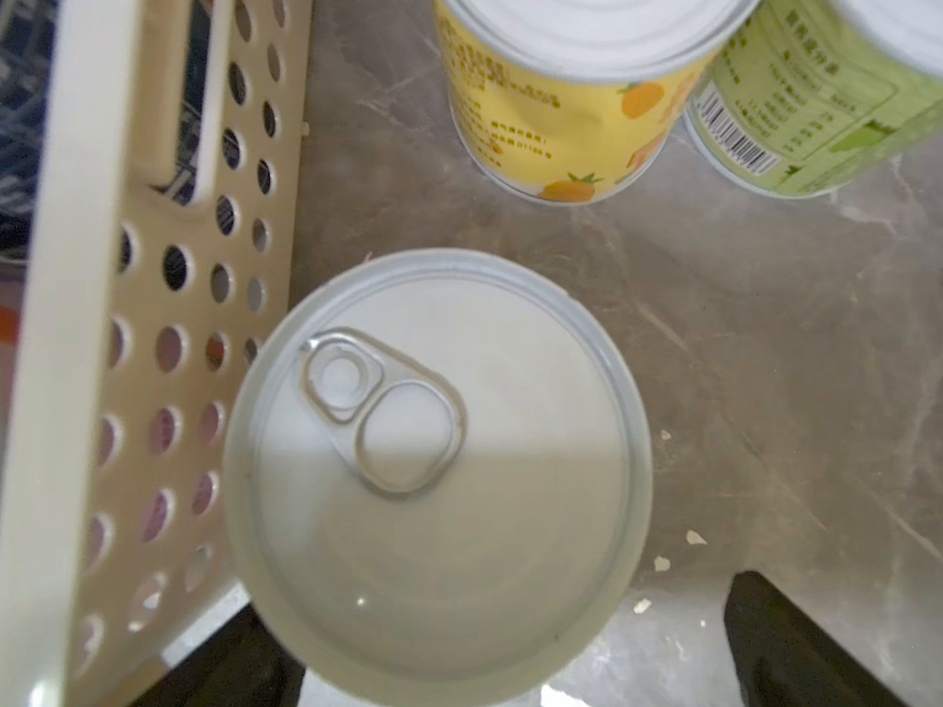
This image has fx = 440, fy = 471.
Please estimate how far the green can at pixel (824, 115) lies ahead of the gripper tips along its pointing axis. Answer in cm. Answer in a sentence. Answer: Along the gripper's pointing direction, the green can at pixel (824, 115) lies ahead of the fingertips by 6.2 cm.
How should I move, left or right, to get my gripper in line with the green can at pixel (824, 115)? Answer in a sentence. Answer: The green can at pixel (824, 115) lies to the gripper's right.
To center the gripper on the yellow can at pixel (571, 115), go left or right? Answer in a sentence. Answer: Aligning the TCP with the yellow can at pixel (571, 115) requires a shift to the right.
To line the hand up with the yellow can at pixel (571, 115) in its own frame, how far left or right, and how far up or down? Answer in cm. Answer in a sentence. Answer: The sideways and vertical offset from the gripper's axis to the yellow can at pixel (571, 115) is 1.3 cm to the right and 8.5 cm up.
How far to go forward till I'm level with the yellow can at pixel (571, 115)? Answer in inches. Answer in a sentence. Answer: The approach depth from the fingertips to the yellow can at pixel (571, 115) is about 1.9 in.
